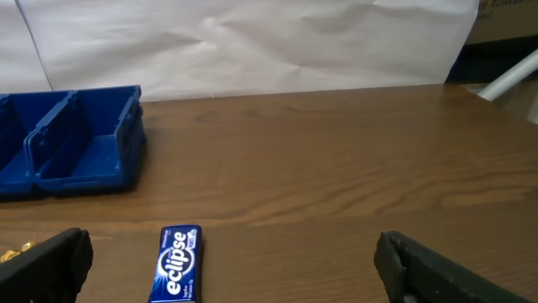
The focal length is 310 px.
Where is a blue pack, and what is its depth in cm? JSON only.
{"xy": [176, 285], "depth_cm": 24.6}
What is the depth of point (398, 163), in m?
0.41
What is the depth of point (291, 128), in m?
0.50
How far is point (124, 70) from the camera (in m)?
0.56
